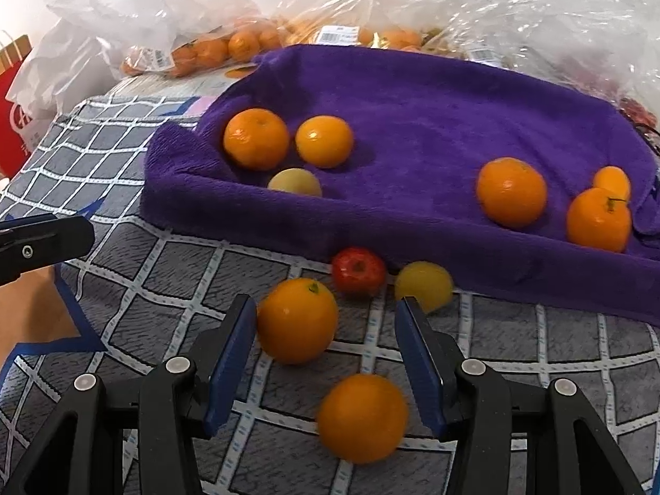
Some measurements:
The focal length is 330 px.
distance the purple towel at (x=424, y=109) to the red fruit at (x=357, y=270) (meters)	0.175
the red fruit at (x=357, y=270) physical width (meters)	0.024
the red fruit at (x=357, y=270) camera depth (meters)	0.136
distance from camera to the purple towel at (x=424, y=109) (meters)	0.251
